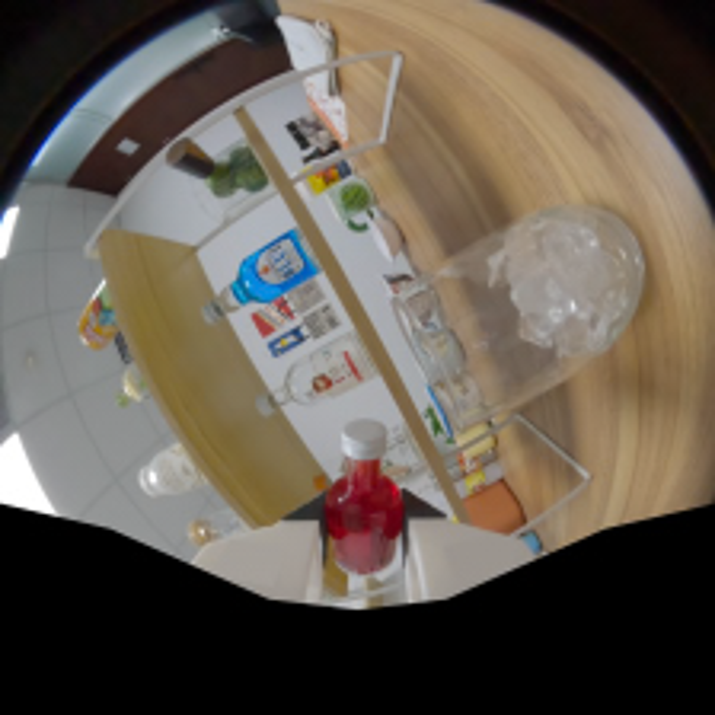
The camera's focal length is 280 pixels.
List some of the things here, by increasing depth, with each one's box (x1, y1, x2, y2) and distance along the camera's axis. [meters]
- clear pitcher with ice: [393, 204, 645, 431], 0.080 m
- blue liquid bottle: [201, 230, 322, 322], 0.174 m
- clear glass bottle: [255, 332, 377, 415], 0.192 m
- clear glass bottle: [137, 444, 207, 498], 0.214 m

